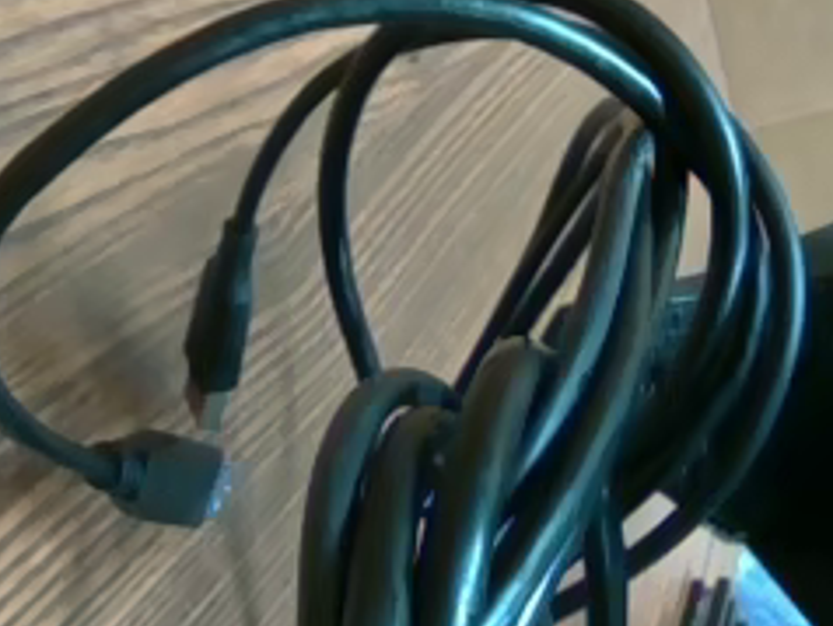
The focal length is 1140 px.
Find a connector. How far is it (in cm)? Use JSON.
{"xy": [169, 487], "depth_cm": 21.7}
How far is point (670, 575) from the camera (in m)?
0.554
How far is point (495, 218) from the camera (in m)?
0.417
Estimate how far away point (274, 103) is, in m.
0.296
